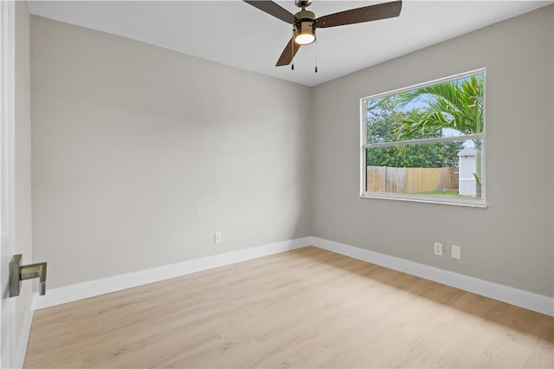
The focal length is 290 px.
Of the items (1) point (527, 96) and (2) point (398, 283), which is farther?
(2) point (398, 283)

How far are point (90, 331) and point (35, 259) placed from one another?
0.88m

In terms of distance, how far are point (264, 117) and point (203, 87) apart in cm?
92

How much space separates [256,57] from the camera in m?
3.38

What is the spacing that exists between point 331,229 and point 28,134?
140 inches

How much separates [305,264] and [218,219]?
1.21m

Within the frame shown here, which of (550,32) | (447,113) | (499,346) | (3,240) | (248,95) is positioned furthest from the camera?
(248,95)

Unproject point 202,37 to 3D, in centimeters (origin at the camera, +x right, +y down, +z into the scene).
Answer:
(-73, -145, 288)

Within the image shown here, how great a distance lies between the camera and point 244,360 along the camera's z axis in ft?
5.90

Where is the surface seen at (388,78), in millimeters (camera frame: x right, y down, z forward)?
(1330, -1268, 3471)

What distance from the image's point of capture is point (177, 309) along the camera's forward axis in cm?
246

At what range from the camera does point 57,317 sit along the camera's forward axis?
2.32 m

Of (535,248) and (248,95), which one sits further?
(248,95)

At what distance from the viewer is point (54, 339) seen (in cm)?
203

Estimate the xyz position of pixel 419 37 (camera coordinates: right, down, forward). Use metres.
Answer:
(1.41, -1.45, 2.87)

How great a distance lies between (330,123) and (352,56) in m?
1.07

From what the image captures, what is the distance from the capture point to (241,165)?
12.3 feet

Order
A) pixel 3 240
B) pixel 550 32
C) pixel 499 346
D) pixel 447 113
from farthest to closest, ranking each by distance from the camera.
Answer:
pixel 447 113 > pixel 550 32 > pixel 499 346 > pixel 3 240

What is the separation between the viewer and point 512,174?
2.54 metres

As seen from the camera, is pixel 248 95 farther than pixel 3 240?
Yes

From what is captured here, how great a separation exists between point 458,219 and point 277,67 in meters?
2.70

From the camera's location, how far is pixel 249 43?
3.02 meters

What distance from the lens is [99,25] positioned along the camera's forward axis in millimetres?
2646
